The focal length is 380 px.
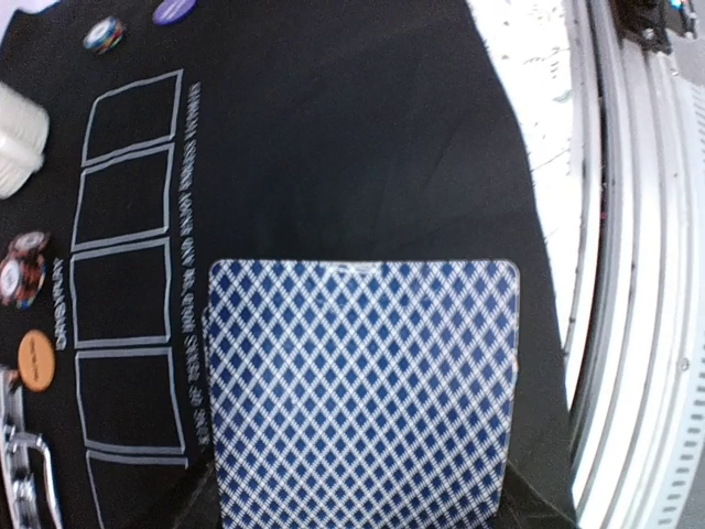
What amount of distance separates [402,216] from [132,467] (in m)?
0.26

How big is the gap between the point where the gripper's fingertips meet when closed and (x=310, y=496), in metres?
0.03

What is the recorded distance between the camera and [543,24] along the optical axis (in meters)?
0.26

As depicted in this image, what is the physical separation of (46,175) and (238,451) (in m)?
0.35

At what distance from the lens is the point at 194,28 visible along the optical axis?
28.4 cm

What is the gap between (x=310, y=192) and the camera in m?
0.24

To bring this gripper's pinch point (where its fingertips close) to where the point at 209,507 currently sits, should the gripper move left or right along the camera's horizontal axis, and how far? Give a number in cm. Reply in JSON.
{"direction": "left", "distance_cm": 2.7}

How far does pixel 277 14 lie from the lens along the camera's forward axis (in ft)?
0.91

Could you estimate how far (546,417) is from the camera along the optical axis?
20.1cm

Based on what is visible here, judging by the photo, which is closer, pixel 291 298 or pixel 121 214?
pixel 291 298

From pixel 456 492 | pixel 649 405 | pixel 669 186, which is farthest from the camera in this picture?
pixel 669 186

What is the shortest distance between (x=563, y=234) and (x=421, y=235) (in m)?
0.10

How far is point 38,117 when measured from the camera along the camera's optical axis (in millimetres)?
261

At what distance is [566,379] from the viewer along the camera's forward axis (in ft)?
0.70

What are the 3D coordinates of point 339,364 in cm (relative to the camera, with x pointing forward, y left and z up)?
(6.7, 0.2, -1.9)

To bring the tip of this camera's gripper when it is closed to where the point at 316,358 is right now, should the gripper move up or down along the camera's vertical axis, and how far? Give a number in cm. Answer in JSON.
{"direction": "up", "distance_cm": 3.3}

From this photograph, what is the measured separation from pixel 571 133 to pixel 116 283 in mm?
356

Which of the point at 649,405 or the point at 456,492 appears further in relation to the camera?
the point at 649,405

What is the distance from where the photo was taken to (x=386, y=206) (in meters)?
0.23

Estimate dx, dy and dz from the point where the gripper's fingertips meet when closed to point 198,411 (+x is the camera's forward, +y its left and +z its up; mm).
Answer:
(123, 98, -47)

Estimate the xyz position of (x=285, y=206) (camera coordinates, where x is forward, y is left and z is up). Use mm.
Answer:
(240, 42, 35)

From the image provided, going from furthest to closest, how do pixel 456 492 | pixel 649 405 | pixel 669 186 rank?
pixel 669 186
pixel 649 405
pixel 456 492

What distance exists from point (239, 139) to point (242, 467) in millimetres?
235

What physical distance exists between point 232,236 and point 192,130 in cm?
9.6

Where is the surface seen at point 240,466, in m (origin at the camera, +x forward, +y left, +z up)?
(0.065, 0.022, -0.041)

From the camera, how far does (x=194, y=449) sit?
21.2 centimetres

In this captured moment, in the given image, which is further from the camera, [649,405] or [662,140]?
[662,140]
